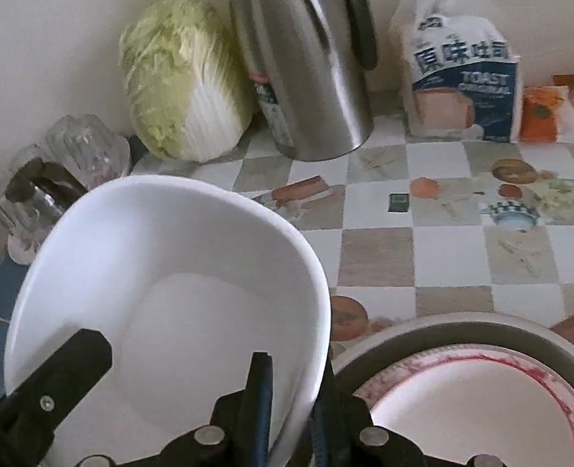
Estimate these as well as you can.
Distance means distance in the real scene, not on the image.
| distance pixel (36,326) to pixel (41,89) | 24.2 in |
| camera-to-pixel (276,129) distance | 16.6 in |
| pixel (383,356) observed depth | 8.3 in |
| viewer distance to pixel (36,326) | 4.7 in |
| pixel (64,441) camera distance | 4.2 in |
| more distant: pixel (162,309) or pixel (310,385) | pixel (162,309) |
